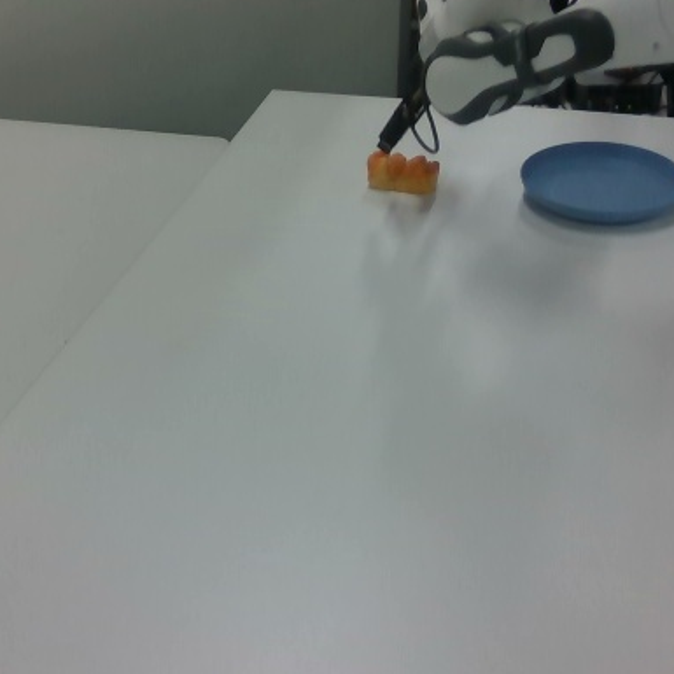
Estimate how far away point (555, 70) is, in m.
1.124
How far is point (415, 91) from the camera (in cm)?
143.2
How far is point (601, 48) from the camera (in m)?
1.077
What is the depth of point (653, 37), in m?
1.053
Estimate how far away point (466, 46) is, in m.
1.216
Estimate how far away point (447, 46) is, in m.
1.233
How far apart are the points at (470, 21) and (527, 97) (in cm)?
11.6
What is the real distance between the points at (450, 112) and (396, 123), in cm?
20.8
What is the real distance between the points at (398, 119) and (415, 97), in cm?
3.7
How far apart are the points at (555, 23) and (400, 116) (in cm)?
35.0
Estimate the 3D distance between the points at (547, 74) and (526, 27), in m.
0.142
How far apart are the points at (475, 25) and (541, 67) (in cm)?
18.3
